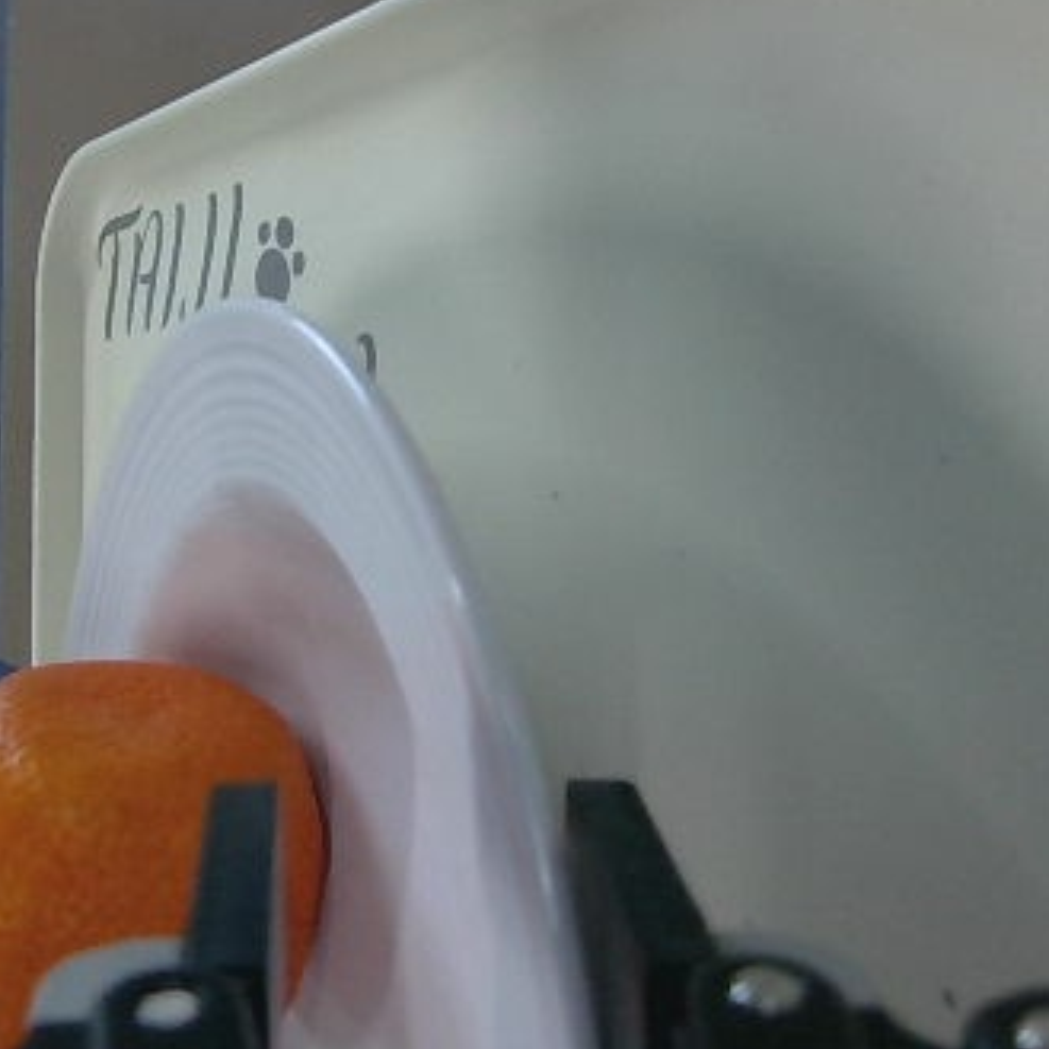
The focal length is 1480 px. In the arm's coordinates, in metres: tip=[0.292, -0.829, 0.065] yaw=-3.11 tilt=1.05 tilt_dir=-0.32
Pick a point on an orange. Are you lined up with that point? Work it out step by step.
Orange: pixel (97, 849)
Going straight down, the gripper lands at: (485, 863)
Gap right in the picture ~ -0.062 m
Gap up in the picture ~ -0.003 m
Picture right, in the arm's axes = (cos(yaw), sin(yaw)) = (cos(-3.11), sin(-3.11)) = (-1.000, -0.032)
Picture up, in the arm's axes = (-sin(yaw), cos(yaw)) = (0.032, -1.000)
Move = gap right * picture right + gap up * picture up = -0.062 * (-1.000, -0.032) + (-0.003) * (0.032, -1.000) = (0.062, 0.005) m
Target = tip + move = (0.292, -0.829) + (0.062, 0.005) = (0.354, -0.824) m
Distance to move = sqrt(0.062**2 + 0.005**2) = 0.062 m
Lined up (within 0.02 m)? 0.062 >= 0.02, so no
